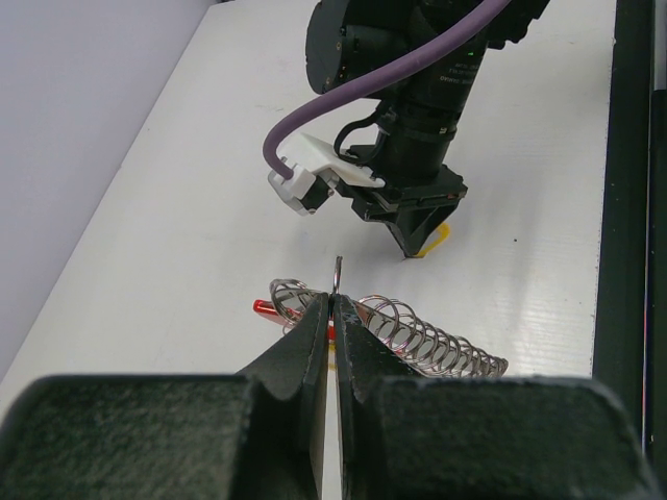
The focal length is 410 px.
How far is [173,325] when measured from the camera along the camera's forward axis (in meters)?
0.499

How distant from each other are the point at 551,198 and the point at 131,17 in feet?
2.275

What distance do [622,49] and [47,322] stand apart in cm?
80.7

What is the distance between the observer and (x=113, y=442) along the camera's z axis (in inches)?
1.21

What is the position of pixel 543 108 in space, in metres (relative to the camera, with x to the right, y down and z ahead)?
(0.229, -0.163, 0.447)

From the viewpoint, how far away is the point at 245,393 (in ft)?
0.124

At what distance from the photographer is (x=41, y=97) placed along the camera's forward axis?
558mm

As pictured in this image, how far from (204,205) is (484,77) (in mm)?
399

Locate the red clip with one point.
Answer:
(266, 308)

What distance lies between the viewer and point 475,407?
0.032m

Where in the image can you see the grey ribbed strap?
[433,340]

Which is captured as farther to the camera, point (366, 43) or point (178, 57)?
point (178, 57)

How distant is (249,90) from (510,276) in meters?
0.492

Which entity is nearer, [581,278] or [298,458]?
[298,458]

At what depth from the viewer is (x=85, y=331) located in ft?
1.784

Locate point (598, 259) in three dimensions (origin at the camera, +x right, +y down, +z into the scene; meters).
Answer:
(0.235, 0.003, 0.362)

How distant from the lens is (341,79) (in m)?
0.245

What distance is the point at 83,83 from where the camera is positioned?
60.7 cm

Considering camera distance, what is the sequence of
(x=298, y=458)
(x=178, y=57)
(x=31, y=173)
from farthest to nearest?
(x=178, y=57), (x=31, y=173), (x=298, y=458)
